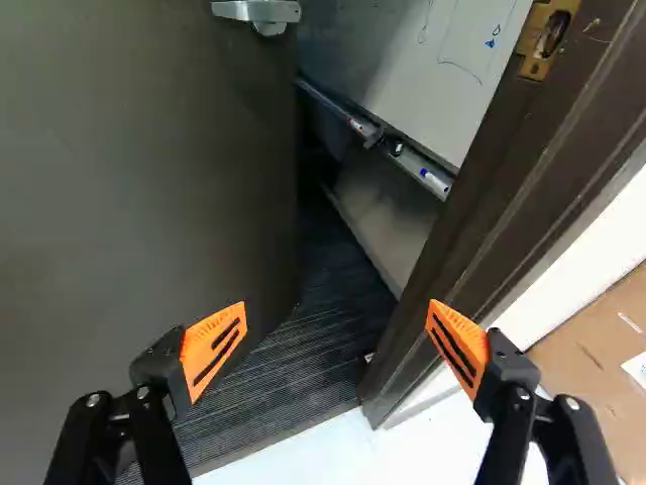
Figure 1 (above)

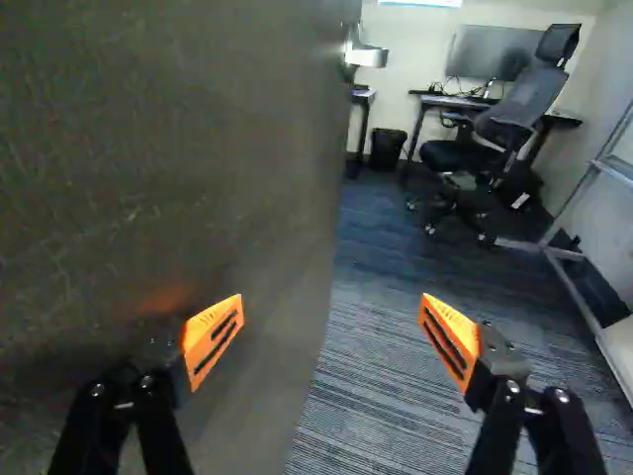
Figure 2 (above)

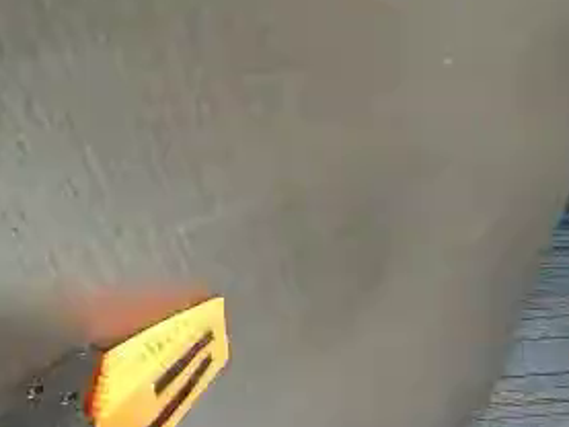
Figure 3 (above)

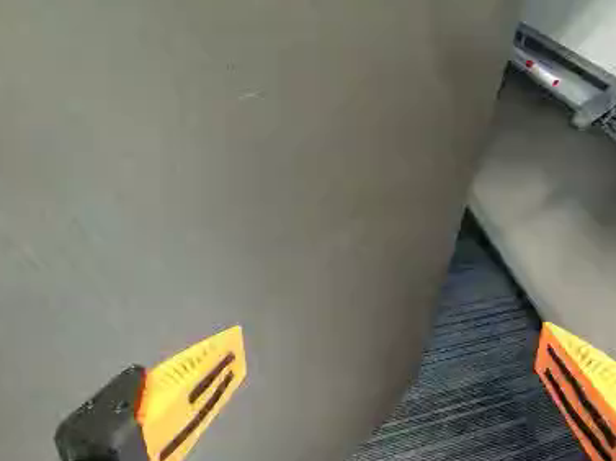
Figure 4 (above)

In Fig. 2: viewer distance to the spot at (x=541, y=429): 100 mm.
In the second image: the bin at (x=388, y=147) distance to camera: 2536 mm.
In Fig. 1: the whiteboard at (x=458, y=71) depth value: 619 mm.
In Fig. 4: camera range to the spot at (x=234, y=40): 235 mm.
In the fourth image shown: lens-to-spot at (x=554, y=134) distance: 1061 mm.
